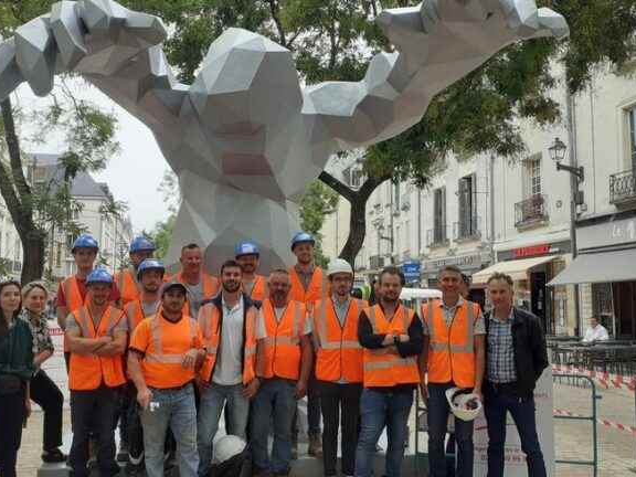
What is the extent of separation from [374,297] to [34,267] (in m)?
4.53

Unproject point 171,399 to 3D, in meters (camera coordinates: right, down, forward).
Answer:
(-0.93, 1.02, 4.60)

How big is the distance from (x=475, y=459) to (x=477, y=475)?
0.36 feet

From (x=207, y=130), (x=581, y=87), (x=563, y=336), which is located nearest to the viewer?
(x=207, y=130)

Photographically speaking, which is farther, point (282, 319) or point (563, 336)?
point (563, 336)

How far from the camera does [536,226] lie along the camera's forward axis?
70.5ft

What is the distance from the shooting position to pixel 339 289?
16.9 feet

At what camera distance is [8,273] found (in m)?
8.86

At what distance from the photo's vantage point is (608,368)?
13979mm

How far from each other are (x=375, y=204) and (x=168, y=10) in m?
30.0

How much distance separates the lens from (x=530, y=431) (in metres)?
4.98

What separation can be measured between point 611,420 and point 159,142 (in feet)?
23.9

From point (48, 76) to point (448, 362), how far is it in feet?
10.8

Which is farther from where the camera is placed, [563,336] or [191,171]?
[563,336]

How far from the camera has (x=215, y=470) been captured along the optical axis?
4777 millimetres

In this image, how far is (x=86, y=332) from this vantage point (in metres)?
4.78

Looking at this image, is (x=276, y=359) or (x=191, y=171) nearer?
(x=276, y=359)

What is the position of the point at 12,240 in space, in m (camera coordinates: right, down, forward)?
(-19.17, 0.10, 45.16)

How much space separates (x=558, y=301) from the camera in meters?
20.0

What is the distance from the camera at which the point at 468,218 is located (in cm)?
2673

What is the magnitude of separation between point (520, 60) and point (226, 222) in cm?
490

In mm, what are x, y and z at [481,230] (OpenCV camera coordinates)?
(5721, -289, 25406)

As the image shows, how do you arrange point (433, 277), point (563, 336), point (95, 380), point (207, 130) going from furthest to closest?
point (433, 277), point (563, 336), point (207, 130), point (95, 380)
